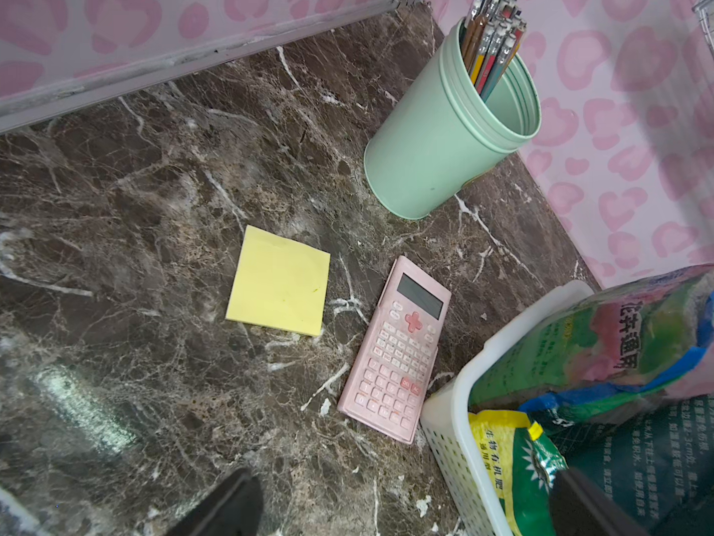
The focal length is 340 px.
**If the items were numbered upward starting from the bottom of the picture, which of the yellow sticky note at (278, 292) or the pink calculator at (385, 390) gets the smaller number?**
The pink calculator.

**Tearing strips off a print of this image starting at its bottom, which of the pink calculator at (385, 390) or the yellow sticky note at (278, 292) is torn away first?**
The pink calculator.

